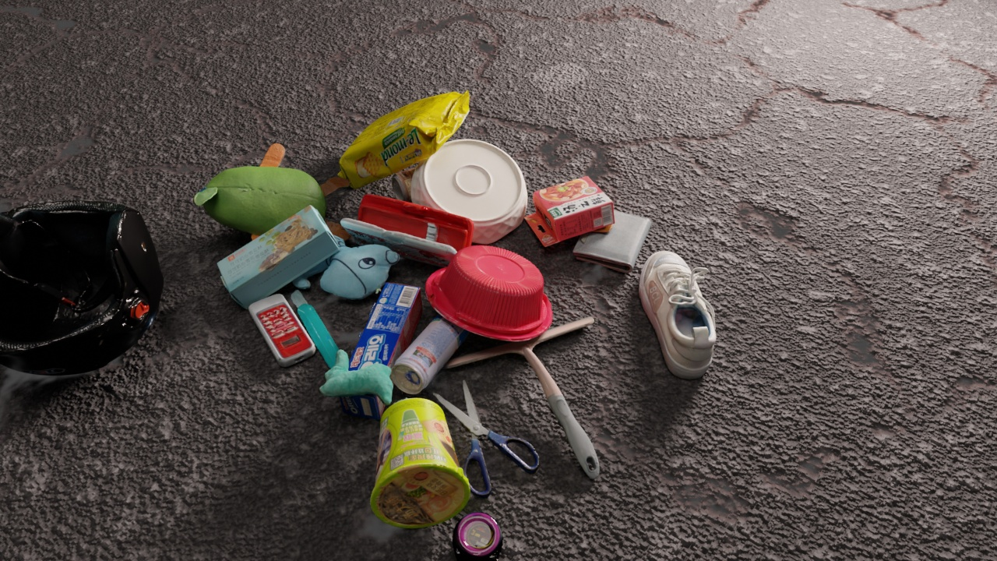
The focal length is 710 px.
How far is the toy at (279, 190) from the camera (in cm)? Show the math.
Edges: (193, 201), (347, 184)
Actual span across the view ≈ 25.6 cm
Span in the image = √((347 − 193)² + (201 − 184)²) = 155 px
Depth = focal length × actual span ÷ span in the image = 710 × 25.6 ÷ 155 = 117.3 cm
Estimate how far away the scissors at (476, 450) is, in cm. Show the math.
Edges: (439, 394), (480, 496)
Actual span across the view ≈ 14.0 cm
Span in the image = √((480 − 439)² + (496 − 394)²) = 110 px
Depth = focal length × actual span ÷ span in the image = 710 × 14.0 ÷ 110 = 90.4 cm
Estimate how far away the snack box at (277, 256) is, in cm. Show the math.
Edges: (226, 290), (327, 227)
Actual span across the view ≈ 18.2 cm
Span in the image = √((327 − 226)² + (290 − 227)²) = 119 px
Depth = focal length × actual span ÷ span in the image = 710 × 18.2 ÷ 119 = 108.6 cm
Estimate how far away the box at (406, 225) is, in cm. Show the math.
Edges: (344, 218), (461, 249)
Actual span across the view ≈ 19.3 cm
Span in the image = √((461 − 344)² + (249 − 218)²) = 121 px
Depth = focal length × actual span ÷ span in the image = 710 × 19.3 ÷ 121 = 113.2 cm
